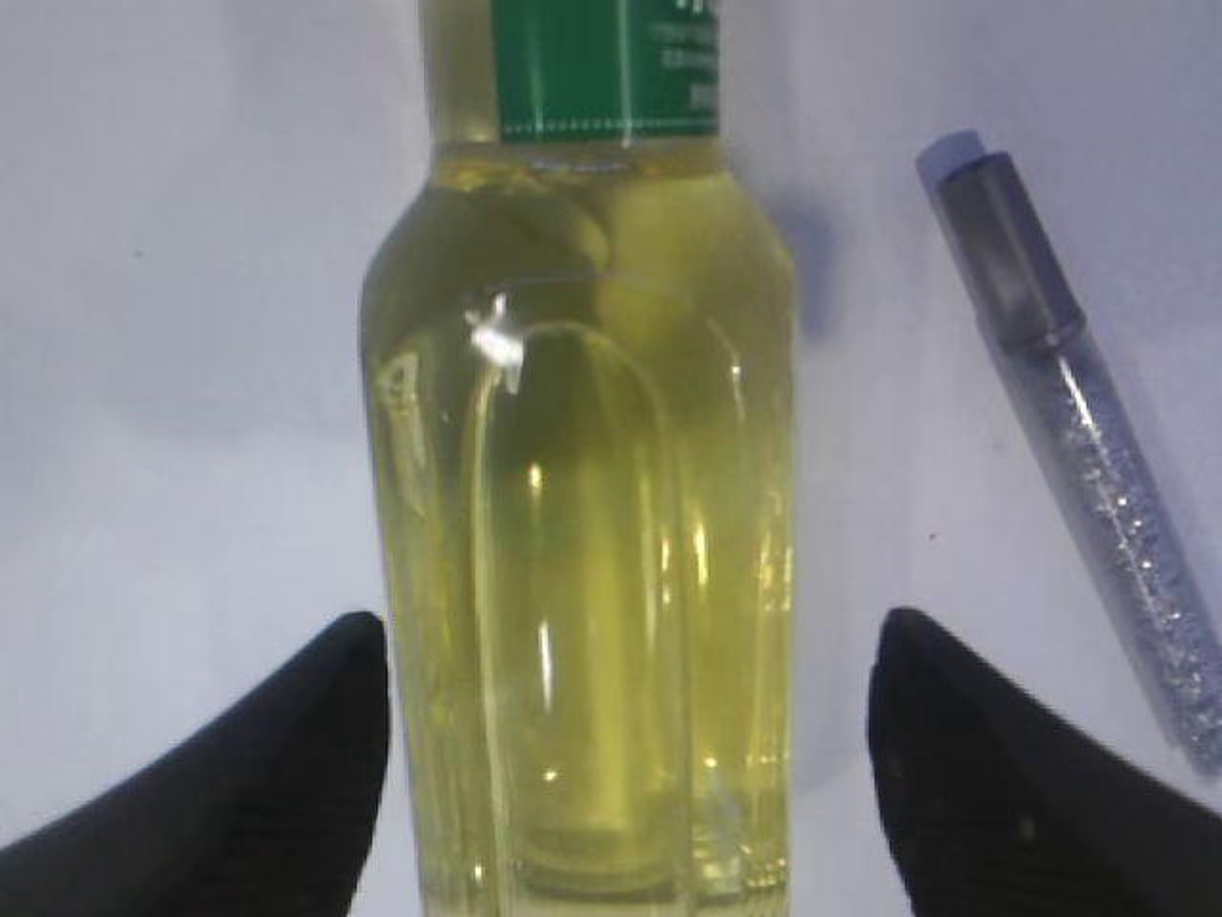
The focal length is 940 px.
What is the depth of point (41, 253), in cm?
17.4
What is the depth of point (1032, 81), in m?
0.158
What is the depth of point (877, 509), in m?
0.180
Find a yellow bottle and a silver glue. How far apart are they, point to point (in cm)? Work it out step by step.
Yellow bottle: at (583, 575), depth ≈ 12.7 cm
Silver glue: at (1098, 449), depth ≈ 16.5 cm
Gap in the image plane ≈ 9.0 cm
Depth gap = 16.5 - 12.7 = 3.8 cm
Total distance = √(gap in the image plane² + depth gap²) = √(9.0² + 3.8²) = 9.8 cm
